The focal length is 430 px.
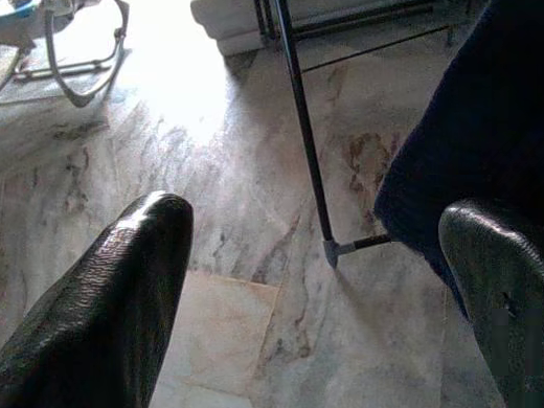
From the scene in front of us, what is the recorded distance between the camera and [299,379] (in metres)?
0.690

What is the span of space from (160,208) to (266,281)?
734 mm

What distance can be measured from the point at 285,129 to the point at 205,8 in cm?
42.5

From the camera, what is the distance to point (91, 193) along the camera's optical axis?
104.2 cm

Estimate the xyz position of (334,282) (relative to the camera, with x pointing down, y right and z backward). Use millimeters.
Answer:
(144, 115, -781)

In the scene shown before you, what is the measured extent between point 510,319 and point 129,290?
0.211ft

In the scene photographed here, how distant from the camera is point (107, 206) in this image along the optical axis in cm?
100.5

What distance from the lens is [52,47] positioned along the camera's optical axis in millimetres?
1146

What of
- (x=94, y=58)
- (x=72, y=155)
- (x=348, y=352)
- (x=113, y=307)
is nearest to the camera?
(x=113, y=307)

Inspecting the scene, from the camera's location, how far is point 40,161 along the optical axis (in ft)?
3.785

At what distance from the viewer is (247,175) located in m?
0.982

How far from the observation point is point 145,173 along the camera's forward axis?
1048 millimetres

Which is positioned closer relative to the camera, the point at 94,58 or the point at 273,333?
the point at 273,333

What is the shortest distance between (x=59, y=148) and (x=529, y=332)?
4.196ft

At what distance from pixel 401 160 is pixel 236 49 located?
1243 millimetres

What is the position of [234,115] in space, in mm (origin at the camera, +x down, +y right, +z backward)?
(-234, -97, -1123)

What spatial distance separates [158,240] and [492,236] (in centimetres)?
6.3

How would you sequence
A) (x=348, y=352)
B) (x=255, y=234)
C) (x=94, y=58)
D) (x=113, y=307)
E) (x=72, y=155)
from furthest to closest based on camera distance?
(x=94, y=58) > (x=72, y=155) > (x=255, y=234) > (x=348, y=352) > (x=113, y=307)

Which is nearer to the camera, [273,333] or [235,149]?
[273,333]

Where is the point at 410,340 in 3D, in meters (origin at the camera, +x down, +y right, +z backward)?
(0.224, 0.228, -0.694)

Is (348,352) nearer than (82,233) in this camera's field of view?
Yes

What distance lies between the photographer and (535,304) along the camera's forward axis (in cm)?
6.6

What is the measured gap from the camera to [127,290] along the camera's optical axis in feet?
0.215
